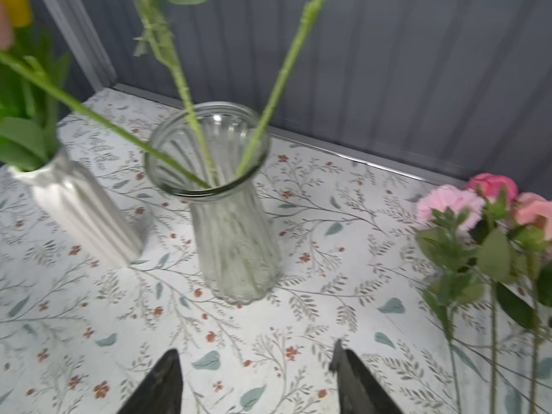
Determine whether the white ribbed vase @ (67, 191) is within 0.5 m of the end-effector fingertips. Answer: yep
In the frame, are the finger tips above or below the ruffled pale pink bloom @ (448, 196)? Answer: below
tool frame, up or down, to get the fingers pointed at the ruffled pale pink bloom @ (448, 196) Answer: down
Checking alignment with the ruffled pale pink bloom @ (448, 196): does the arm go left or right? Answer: right
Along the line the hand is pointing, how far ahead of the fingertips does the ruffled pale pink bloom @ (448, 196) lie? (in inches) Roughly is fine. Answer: 11 in
